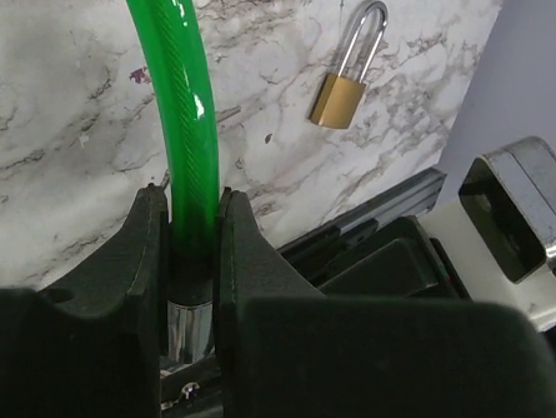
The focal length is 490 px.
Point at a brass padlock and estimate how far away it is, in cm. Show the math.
Pixel: (337, 101)
Endpoints: (327, 127), (377, 0)
Size in pixels = sqrt((377 - 327)**2 + (127 - 0)**2) = 136 px
Actual size ~ 11.4 cm
Depth = focal length * actual size / size in pixels = 490 * 11.4 / 136 = 41.1 cm
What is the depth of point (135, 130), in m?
0.295
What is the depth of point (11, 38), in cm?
21.8
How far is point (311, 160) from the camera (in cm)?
46.9
